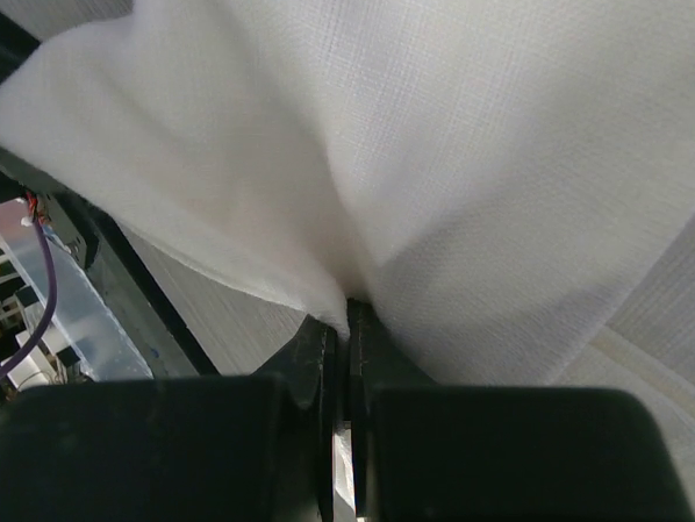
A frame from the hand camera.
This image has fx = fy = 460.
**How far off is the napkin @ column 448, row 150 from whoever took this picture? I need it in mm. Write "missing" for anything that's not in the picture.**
89

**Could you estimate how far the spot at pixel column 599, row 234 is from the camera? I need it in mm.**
80

